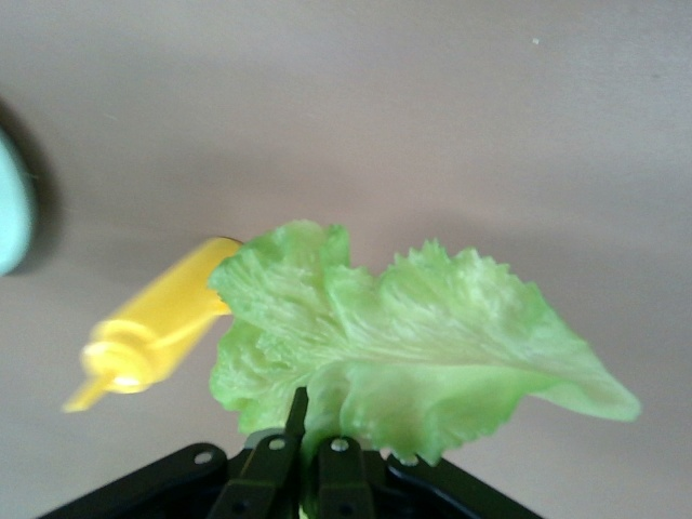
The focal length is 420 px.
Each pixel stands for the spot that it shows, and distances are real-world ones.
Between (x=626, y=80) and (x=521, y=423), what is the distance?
0.30 meters

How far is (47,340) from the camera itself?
458 mm

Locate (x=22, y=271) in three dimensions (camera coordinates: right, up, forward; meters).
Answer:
(-0.331, -0.011, 0.420)

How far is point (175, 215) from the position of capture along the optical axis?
0.36 m

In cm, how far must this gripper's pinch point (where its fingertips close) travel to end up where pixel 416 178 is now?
20.1

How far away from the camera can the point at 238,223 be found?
35.3cm

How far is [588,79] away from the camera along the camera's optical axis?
26.6 centimetres

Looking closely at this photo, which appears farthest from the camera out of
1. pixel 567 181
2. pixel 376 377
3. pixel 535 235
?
pixel 535 235

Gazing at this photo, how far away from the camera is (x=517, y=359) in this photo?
13.5 centimetres

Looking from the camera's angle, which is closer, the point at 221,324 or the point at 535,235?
the point at 535,235

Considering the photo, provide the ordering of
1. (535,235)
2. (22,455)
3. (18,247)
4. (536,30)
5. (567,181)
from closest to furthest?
(536,30), (567,181), (535,235), (18,247), (22,455)

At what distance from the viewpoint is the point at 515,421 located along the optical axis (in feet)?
1.30

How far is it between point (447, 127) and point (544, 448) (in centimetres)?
32.2

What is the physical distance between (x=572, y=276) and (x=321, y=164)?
0.21m

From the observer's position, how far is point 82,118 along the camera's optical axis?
1.102 ft

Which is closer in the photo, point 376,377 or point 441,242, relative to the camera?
point 376,377

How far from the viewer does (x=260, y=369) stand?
0.14m

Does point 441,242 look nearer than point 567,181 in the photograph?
No

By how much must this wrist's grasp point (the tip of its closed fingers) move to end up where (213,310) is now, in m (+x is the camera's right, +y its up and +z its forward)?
(-0.087, 0.024, 0.138)

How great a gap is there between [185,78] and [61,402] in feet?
1.40

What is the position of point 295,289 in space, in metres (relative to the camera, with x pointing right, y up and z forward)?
(-0.016, -0.009, 0.129)

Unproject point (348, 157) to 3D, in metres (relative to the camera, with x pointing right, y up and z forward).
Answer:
(0.000, 0.078, 0.314)

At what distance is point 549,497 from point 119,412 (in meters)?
0.49

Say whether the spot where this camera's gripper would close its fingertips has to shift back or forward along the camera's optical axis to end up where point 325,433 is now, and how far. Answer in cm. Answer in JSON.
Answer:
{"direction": "back", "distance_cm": 4.0}

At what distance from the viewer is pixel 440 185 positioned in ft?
1.02

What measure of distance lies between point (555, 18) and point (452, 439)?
10.33 inches

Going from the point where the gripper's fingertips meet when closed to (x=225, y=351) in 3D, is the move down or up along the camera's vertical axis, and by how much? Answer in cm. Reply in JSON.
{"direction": "up", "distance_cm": 3.0}
